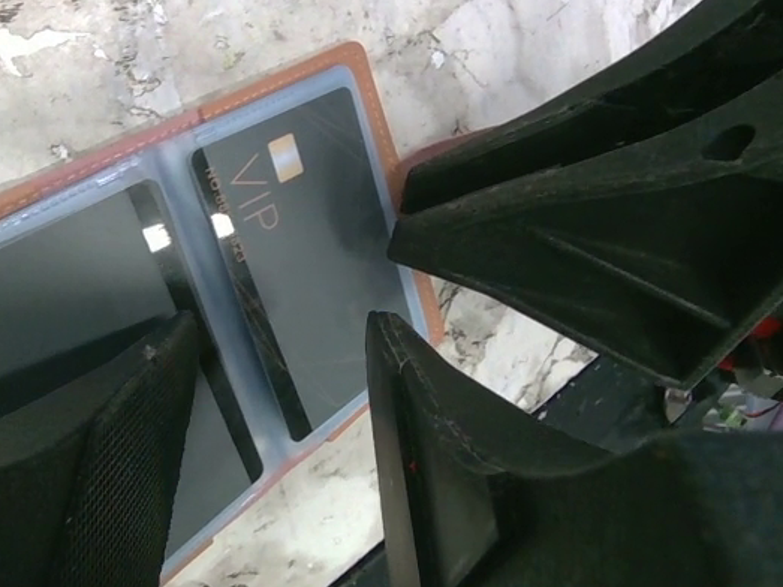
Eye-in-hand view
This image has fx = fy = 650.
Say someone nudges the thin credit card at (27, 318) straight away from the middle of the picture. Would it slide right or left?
left
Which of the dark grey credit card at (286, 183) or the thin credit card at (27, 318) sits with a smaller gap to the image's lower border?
the thin credit card
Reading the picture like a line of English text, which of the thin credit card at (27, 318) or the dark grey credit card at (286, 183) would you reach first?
the thin credit card
